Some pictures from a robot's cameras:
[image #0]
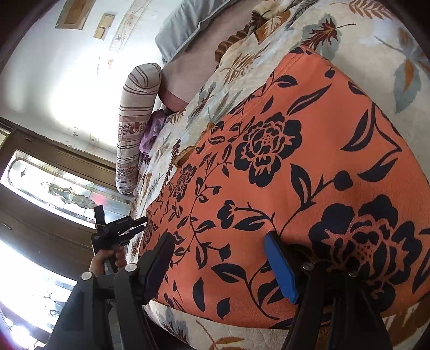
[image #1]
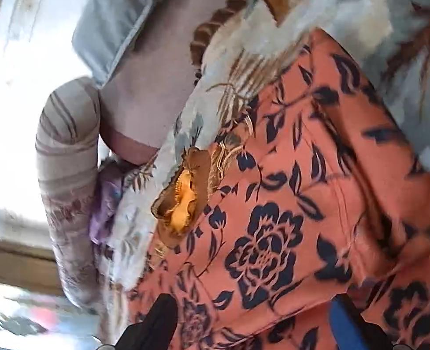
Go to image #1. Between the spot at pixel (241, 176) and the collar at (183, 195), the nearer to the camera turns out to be the spot at pixel (241, 176).
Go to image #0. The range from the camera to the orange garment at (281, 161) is 11.7 centimetres.
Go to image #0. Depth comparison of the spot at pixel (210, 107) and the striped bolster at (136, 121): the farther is the striped bolster at (136, 121).
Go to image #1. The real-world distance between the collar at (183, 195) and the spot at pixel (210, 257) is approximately 11.8 centimetres.
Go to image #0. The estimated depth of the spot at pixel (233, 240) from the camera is 12.6 centimetres.
